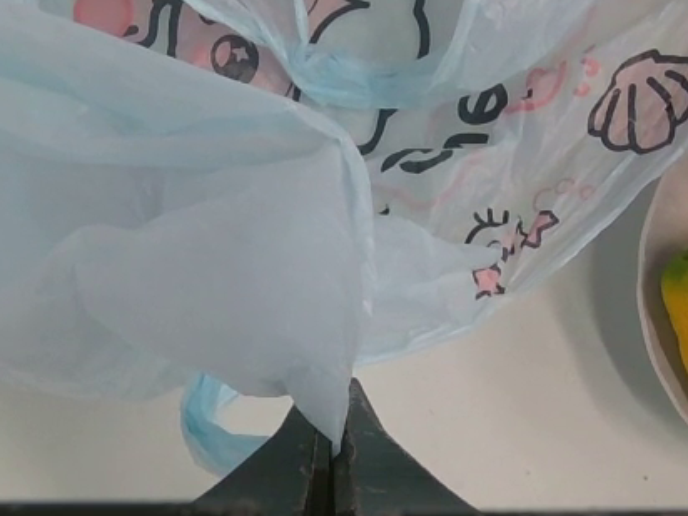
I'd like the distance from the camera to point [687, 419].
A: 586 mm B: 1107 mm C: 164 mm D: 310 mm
D: 310 mm
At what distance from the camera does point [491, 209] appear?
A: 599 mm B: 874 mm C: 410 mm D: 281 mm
D: 281 mm
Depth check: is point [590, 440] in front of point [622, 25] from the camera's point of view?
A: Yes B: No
B: No
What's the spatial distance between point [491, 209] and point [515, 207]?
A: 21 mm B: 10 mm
B: 10 mm
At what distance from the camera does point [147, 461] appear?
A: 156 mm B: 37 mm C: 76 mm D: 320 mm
D: 320 mm
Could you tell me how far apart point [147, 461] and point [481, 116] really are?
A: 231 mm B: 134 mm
A: 231 mm
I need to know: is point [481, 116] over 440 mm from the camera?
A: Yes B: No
B: No
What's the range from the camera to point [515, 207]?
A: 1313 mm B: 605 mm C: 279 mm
C: 279 mm
